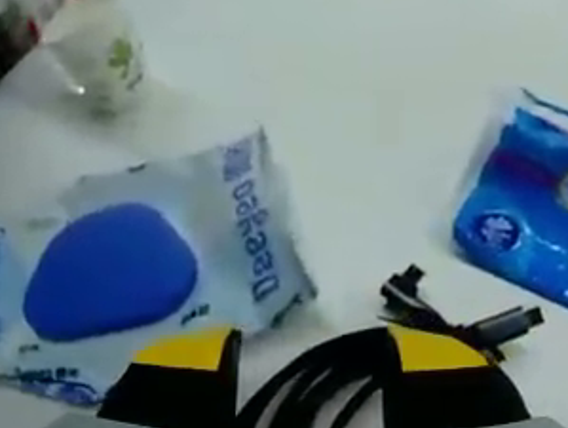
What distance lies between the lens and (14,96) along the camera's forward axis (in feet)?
1.248

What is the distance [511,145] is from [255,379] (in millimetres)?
147

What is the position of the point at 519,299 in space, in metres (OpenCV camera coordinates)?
(0.097, 0.040, 0.146)

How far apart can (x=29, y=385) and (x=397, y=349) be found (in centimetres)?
18.8

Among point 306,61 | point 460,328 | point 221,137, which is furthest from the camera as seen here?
point 306,61

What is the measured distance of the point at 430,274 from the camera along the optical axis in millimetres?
165

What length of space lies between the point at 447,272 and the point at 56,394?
7.72 inches

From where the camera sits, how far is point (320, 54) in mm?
266

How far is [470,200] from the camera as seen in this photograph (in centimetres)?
16.7

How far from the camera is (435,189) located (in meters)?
0.185

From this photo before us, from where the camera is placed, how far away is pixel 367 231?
0.184 metres

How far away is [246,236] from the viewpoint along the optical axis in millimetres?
184

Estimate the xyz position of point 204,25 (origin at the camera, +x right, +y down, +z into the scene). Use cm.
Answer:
(-7.5, -16.9, 33.5)

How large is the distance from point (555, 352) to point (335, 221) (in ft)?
0.387

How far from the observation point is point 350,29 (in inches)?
10.83

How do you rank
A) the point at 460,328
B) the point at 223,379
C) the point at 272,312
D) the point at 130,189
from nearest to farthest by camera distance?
1. the point at 223,379
2. the point at 460,328
3. the point at 272,312
4. the point at 130,189

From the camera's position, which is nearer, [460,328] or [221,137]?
[460,328]

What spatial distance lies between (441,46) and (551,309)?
0.185m

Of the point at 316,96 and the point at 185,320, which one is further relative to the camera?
the point at 316,96

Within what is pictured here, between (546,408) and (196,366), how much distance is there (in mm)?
130

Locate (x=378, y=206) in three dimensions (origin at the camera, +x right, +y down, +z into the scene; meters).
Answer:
(0.045, -0.003, 0.190)

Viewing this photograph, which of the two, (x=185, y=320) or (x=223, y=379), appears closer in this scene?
(x=223, y=379)

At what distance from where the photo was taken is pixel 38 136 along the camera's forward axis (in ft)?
1.013
